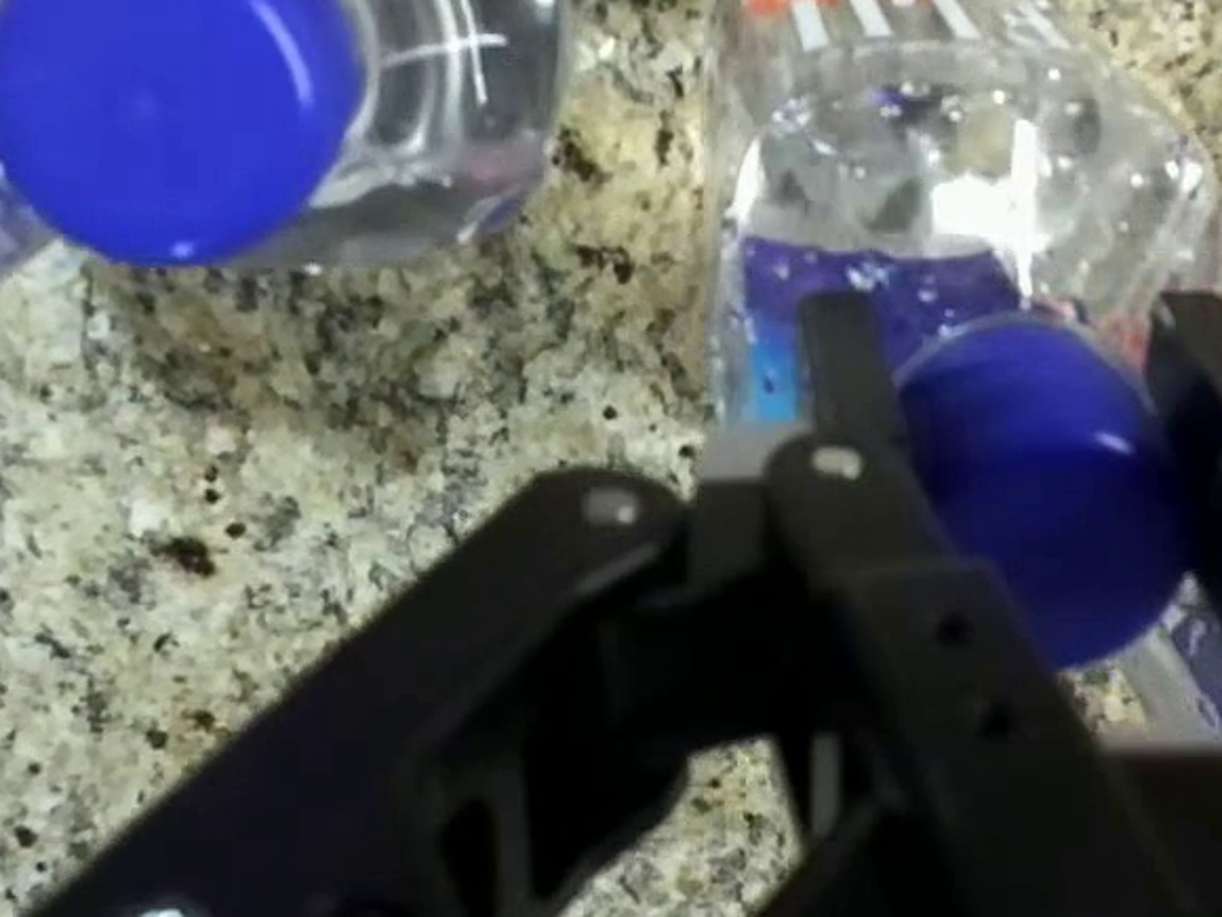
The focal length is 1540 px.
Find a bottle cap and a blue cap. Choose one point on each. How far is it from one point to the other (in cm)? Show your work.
Bottle cap: at (1033, 426), depth ≈ 14.8 cm
Blue cap: at (171, 57), depth ≈ 12.9 cm
Gap across the image ≈ 8.2 cm
Depth gap = 14.8 − 12.9 = 1.9 cm
Distance = √(gap across the image² + depth gap²) = √(8.2² + 1.9²) = 8.4 cm
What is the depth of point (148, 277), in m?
0.322
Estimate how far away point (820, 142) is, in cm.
19.5
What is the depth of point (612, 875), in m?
0.376
